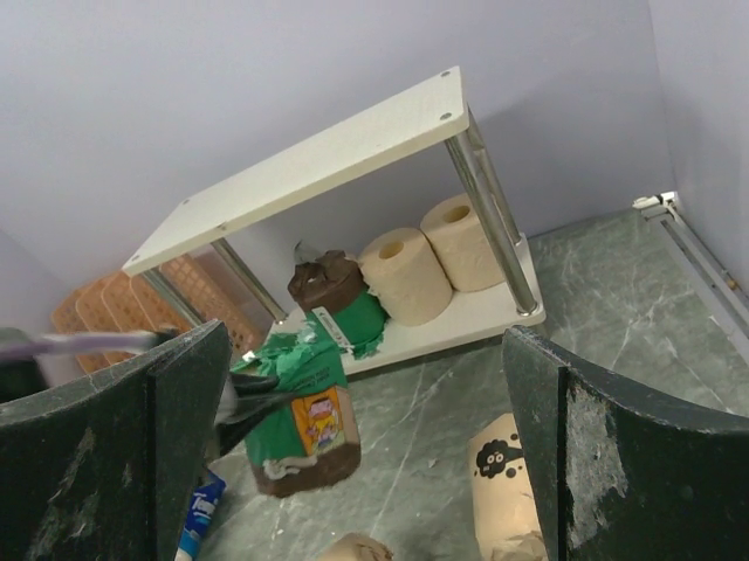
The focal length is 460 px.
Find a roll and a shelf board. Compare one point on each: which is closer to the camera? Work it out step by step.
Roll: pixel (402, 269), depth ≈ 64.3 cm
Shelf board: pixel (427, 113), depth ≈ 50.3 cm
Depths: 50.3 < 64.3
Answer: shelf board
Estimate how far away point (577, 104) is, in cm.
69.7
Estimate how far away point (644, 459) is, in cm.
7.3
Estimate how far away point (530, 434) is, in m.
0.123
